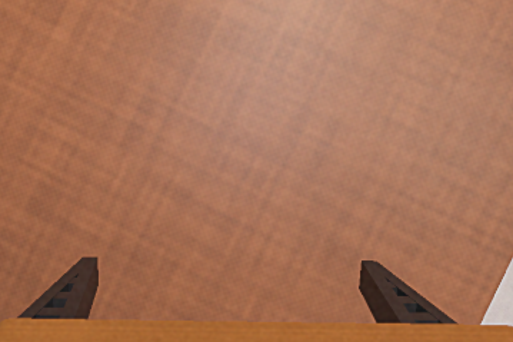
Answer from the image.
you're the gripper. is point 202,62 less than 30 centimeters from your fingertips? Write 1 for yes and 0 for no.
1
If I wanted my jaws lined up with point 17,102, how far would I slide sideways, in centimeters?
left 9.8 centimeters
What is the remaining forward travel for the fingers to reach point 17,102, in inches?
5.7 inches
